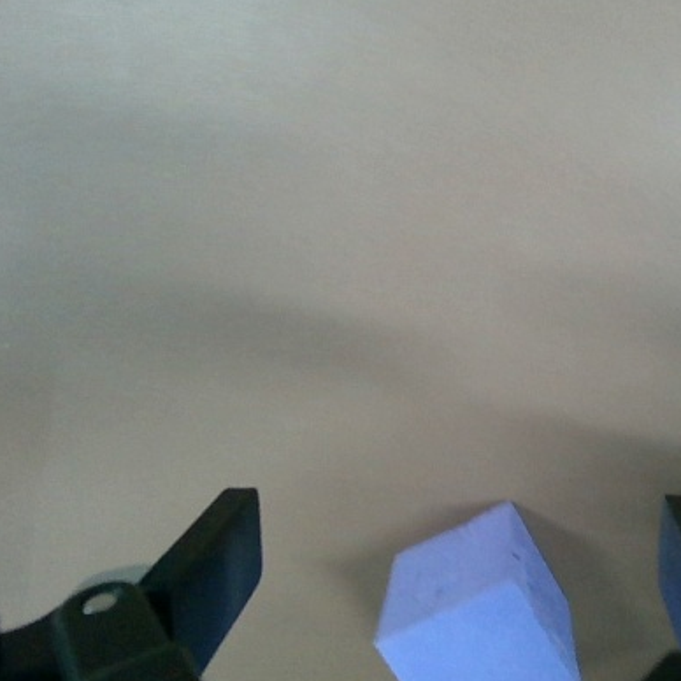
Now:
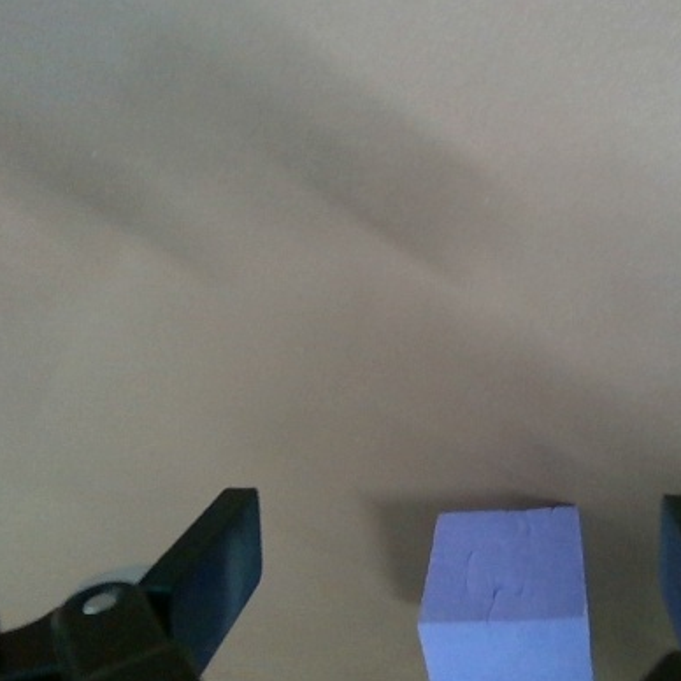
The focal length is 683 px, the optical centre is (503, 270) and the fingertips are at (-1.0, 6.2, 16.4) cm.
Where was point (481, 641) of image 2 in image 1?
[435, 638]
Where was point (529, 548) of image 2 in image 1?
[471, 547]
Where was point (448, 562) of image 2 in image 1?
[404, 585]
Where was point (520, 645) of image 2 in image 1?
[471, 628]
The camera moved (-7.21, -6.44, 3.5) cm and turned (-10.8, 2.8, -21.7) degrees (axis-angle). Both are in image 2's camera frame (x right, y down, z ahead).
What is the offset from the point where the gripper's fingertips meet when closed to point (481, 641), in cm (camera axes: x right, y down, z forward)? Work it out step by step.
Same point in image 1: (435, 638)
Lens distortion: small
With the camera's turn undone = (435, 638) rotated by (10.8, -2.8, 21.7) degrees = (308, 439)
Parallax in y = 439 − 641 = -202 px
Pixels from centre = 439 − 270 = 169 px
Depth = (focal length × move down − pixels from centre × move ahead) / parallax = (683 × (-6.44) − 169 × 3.5) / (-202) = (-4398.52 − 591.5) / (-202) = -4990.02 / (-202) = 24.7 cm
Right of the camera = (x − centre x) × depth / focal length = (481 − 503) × 24.7 / 683 = -0.8 cm
Down from the camera = (y − centre y) × depth / focal length = (641 − 270) × 24.7 / 683 = 13.4 cm
From the fingertips = (right, down, depth) − fingertips = (-0.8, 13.4, 24.7) − (-1.0, 6.2, 16.4) = (0.2, 7.2, 8.3) cm
Between the fingers? no
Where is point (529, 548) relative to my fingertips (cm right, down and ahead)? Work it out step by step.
Same point in image 1: (471, 547)
Lens distortion: small
With the camera's turn undone = (471, 547) rotated by (10.8, -2.8, 21.7) degrees = (368, 375)
Parallax in y = 375 − 548 = -173 px
Pixels from centre = 375 − 270 = 105 px
Depth = (focal length × move down − pixels from centre × move ahead) / parallax = (683 × (-6.44) − 105 × 3.5) / (-173) = (-4398.52 − 367.5) / (-173) = -4766.02 / (-173) = 27.5 cm
Right of the camera = (x − centre x) × depth / focal length = (529 − 503) × 27.5 / 683 = 1.0 cm
Down from the camera = (y − centre y) × depth / focal length = (548 − 270) × 27.5 / 683 = 11.2 cm
From the fingertips = (right, down, depth) − fingertips = (1.0, 11.2, 27.5) − (-1.0, 6.2, 16.4) = (2.0, 5.0, 11.1) cm
Between the fingers? no
